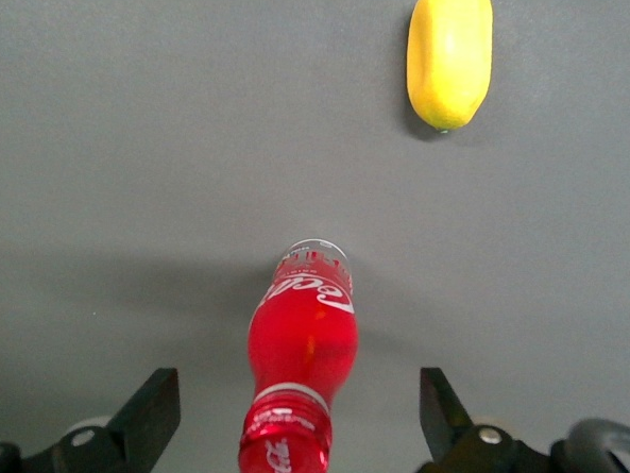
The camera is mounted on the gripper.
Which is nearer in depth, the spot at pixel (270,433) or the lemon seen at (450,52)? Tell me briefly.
the spot at pixel (270,433)
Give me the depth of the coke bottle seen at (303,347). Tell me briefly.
15.7 centimetres from the camera.
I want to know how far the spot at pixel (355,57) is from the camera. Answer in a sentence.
I'd say 26.8 centimetres.
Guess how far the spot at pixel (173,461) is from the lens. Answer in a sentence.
The depth is 33.6 centimetres.
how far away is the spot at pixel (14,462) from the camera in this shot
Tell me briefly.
9.4 centimetres from the camera.
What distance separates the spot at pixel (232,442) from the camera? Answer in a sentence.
I'd estimate 33.1 centimetres.
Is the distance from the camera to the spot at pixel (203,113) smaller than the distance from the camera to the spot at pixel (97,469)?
no
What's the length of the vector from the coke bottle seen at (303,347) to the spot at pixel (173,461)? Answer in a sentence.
It comes to 25.5 centimetres.
